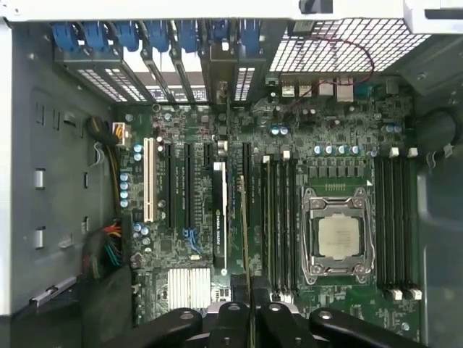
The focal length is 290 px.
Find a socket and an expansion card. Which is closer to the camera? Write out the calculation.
Socket: pixel (339, 240), depth ~ 30.2 cm
Expansion card: pixel (218, 210), depth ~ 23.8 cm
Compare the depths: 23.8 < 30.2
Closer: expansion card
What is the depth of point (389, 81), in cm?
29.0
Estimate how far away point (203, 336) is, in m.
0.103
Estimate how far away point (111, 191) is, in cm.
29.9
